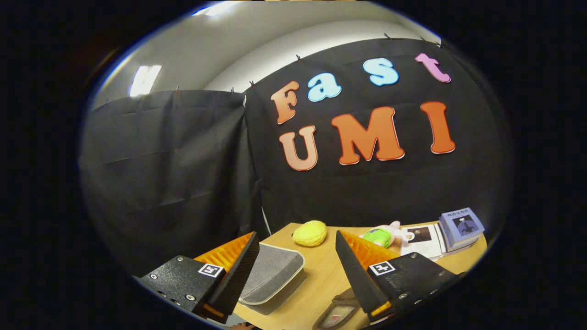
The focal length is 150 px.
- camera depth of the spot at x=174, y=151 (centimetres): 82.2
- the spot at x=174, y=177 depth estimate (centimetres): 78.9
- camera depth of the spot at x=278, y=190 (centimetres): 119.1
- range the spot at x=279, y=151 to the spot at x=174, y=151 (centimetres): 83.1
